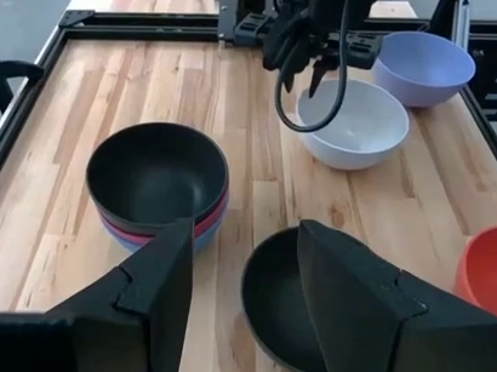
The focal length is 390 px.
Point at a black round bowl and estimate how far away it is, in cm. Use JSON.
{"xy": [156, 172], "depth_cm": 49.5}
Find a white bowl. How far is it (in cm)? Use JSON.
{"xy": [366, 131], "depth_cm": 58.3}
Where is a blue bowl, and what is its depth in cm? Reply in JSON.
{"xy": [205, 239], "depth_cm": 43.1}
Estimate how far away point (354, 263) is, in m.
0.078
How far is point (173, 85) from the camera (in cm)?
69.6
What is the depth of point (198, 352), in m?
0.407
